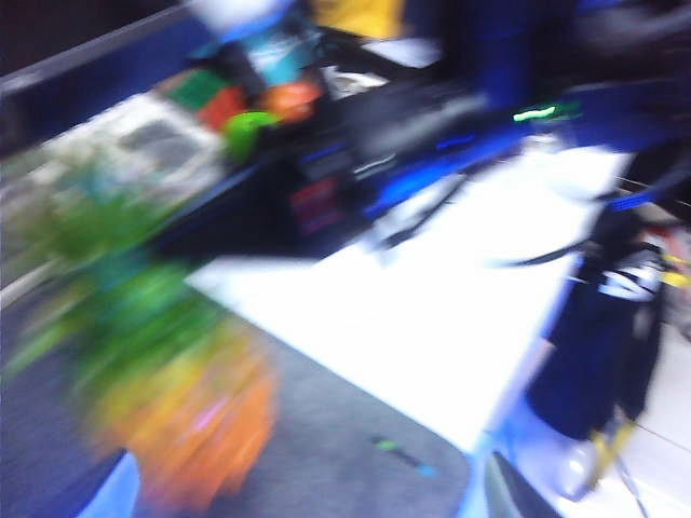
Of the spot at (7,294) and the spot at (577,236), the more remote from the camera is the spot at (577,236).
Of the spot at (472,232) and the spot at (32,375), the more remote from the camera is the spot at (472,232).
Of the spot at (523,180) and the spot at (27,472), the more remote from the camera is the spot at (523,180).
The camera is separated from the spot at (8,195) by 49 centimeters.
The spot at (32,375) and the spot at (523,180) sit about 58 centimeters from each other.
